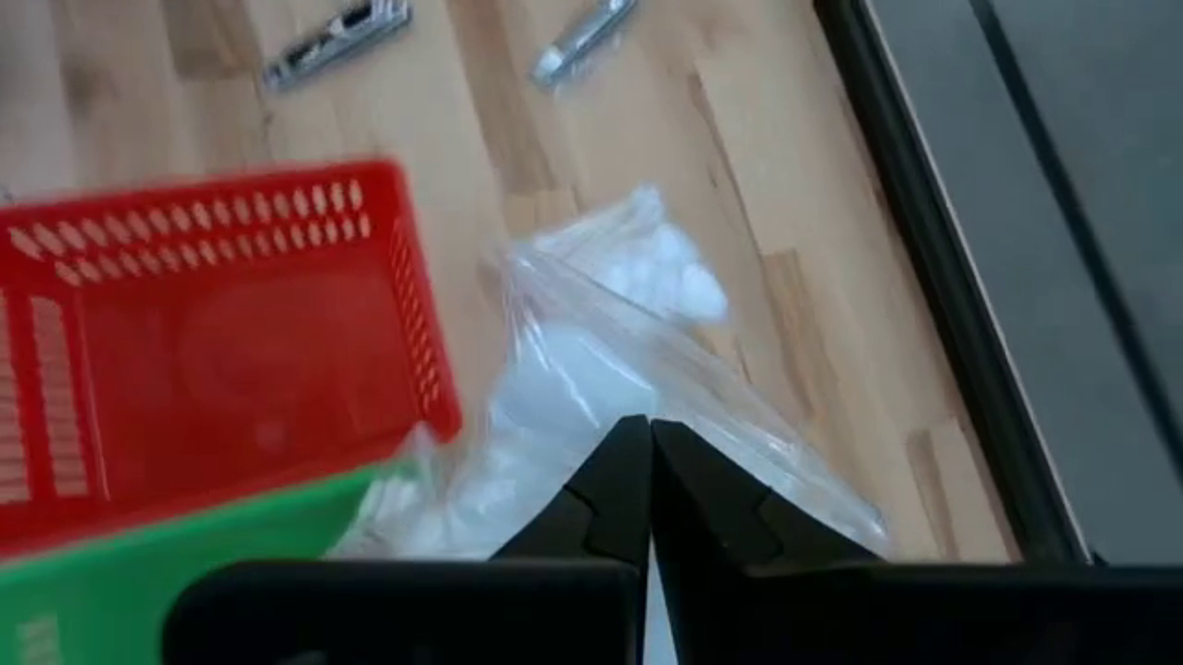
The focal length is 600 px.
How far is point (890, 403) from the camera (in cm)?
32.8
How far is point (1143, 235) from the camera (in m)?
1.344
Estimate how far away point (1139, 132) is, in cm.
141.3
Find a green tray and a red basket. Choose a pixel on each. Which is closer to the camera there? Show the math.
Green tray: at (87, 597), depth ~ 22.1 cm
Red basket: at (224, 362), depth ~ 25.3 cm
Compare the depths: 22.1 < 25.3
Closer: green tray
